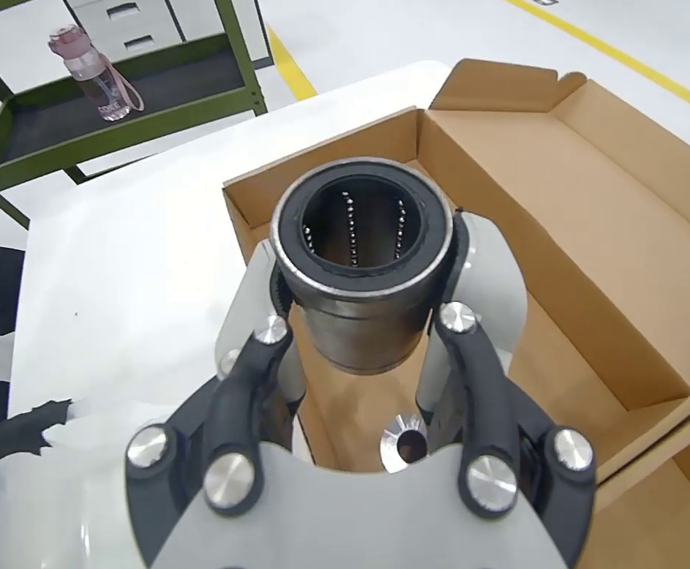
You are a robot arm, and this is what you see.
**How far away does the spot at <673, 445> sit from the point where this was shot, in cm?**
Approximately 17.0 cm

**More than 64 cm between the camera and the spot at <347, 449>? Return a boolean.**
False

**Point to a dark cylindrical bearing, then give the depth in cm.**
<363, 249>, 13.3 cm

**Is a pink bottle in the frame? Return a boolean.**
True

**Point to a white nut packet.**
Not in view

